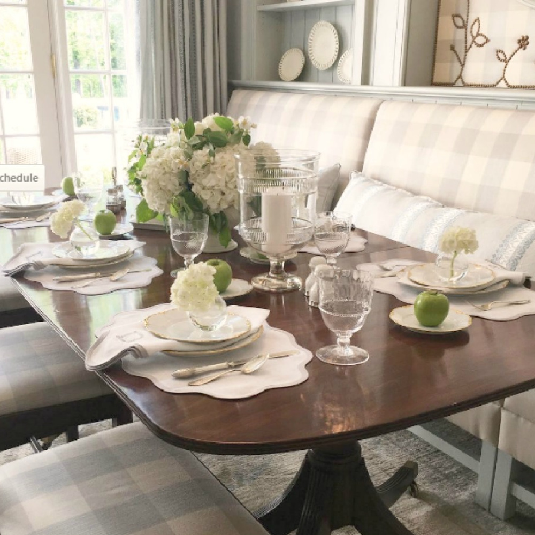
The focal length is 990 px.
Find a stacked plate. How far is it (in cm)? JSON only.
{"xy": [200, 338], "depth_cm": 188.7}
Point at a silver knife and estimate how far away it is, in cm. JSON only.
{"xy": [223, 365], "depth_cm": 184.0}
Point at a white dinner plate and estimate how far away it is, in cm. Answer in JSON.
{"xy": [453, 290], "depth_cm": 215.1}
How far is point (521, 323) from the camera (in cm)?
203.3
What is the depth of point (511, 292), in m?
2.20
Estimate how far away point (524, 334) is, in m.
1.98
